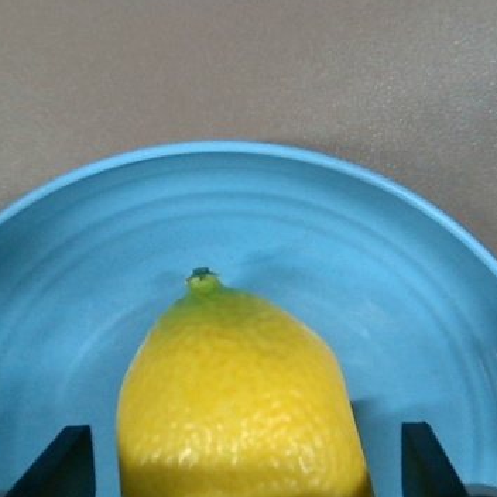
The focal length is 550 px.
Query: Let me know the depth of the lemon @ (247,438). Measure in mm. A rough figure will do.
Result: 108 millimeters
